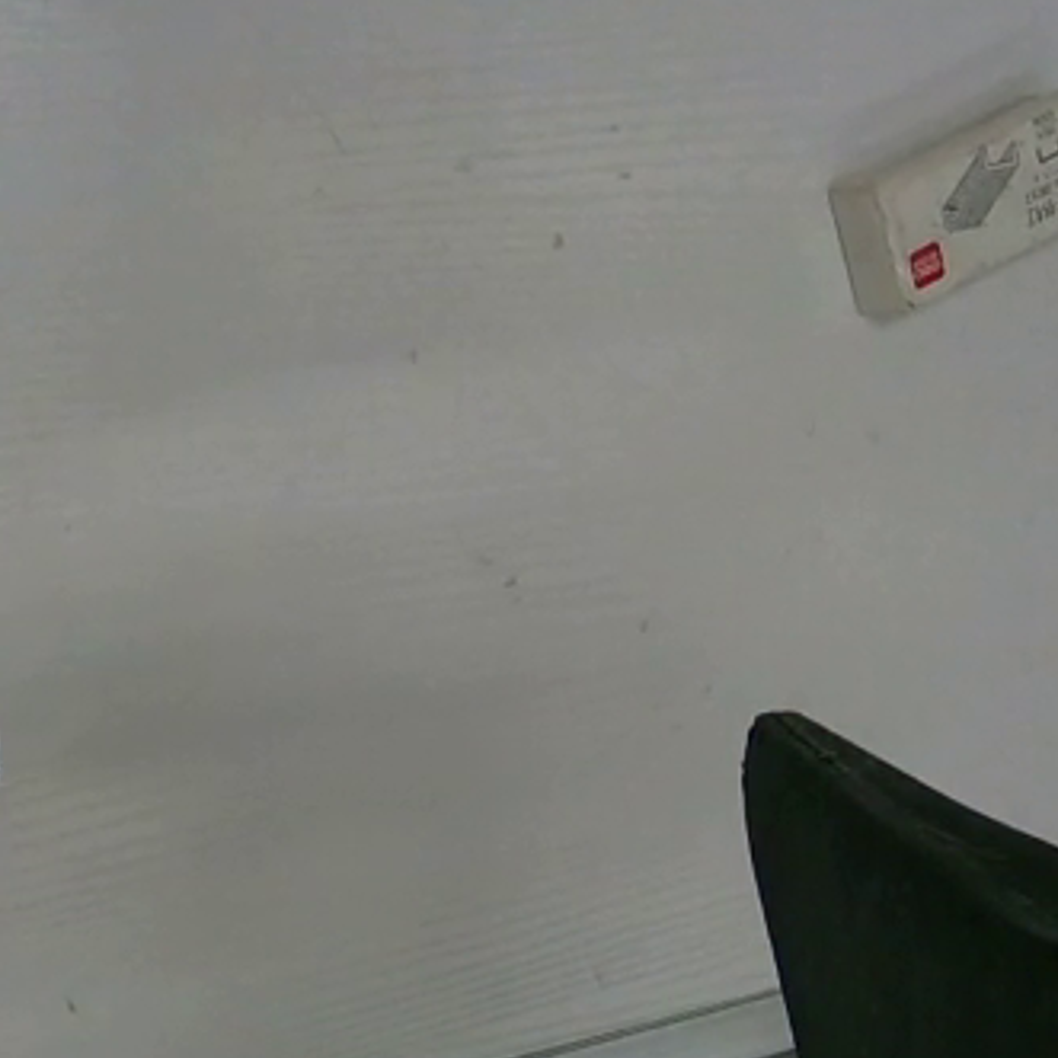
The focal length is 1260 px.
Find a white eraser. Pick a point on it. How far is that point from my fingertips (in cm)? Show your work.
Where the fingertips would meet: at (359, 731), depth ≈ 14.9 cm
White eraser: at (989, 193), depth ≈ 27.1 cm
Forward = object depth - fingertip depth = 27.1 - 14.9 = 12.2 cm
Right of the fingertips ≈ 13.3 cm
Down from the fingertips ≈ -10.3 cm
Straight-line distance = sqrt(forward^2 + right^2 + down^2) = sqrt(12.2^2 + 13.3^2 + (-10.3)^2) = 20.8 cm
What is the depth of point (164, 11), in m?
0.227
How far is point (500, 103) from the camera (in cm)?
24.9
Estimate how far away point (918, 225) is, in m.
0.268
